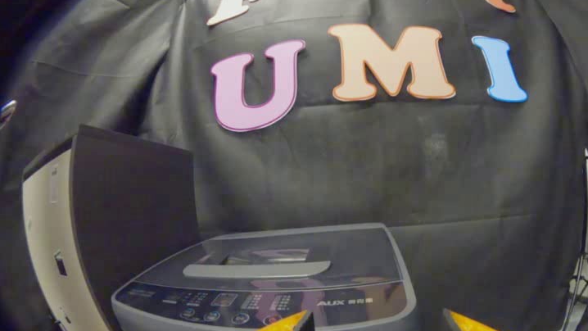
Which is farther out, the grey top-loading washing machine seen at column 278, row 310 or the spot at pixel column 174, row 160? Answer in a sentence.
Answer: Of the grey top-loading washing machine seen at column 278, row 310 and the spot at pixel column 174, row 160, the one with the larger depth is the spot at pixel column 174, row 160.
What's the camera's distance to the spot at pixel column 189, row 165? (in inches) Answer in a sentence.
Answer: Looking through the camera, the spot at pixel column 189, row 165 is about 21.6in away.
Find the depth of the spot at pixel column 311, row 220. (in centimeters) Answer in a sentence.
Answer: Looking through the camera, the spot at pixel column 311, row 220 is about 67.1cm away.
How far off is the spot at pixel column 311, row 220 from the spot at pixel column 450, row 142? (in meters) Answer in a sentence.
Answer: The vector from the spot at pixel column 450, row 142 to the spot at pixel column 311, row 220 has a length of 0.429m.
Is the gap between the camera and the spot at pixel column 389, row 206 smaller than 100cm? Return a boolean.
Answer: True
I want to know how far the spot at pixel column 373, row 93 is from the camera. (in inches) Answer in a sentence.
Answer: Relative to the camera, the spot at pixel column 373, row 93 sits at a depth of 25.3in.
